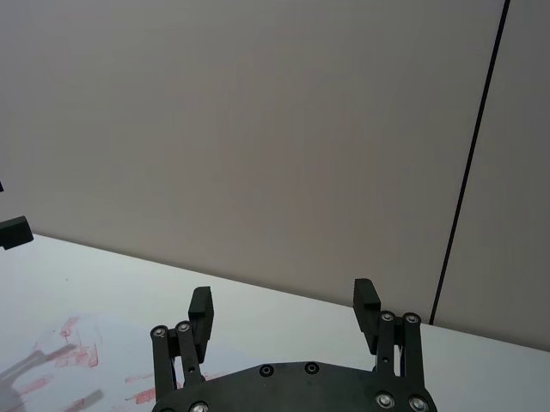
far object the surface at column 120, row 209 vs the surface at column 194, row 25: surface at column 120, row 209
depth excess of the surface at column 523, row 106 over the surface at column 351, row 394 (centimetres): 27
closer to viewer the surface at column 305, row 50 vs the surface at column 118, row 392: surface at column 118, row 392
